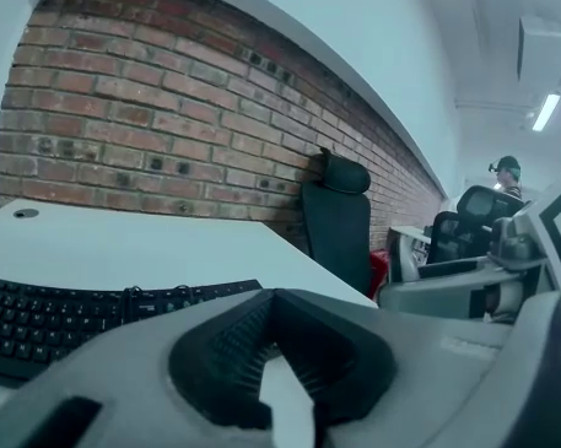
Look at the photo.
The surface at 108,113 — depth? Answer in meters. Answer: 0.306 meters from the camera.
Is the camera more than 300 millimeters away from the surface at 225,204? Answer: Yes.
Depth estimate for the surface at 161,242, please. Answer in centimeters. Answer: It's about 35.6 centimeters away.
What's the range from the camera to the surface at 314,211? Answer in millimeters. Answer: It's roughly 627 millimeters from the lens.
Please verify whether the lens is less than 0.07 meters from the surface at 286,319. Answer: No.
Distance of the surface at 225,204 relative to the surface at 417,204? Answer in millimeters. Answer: The distance is about 2329 millimeters.
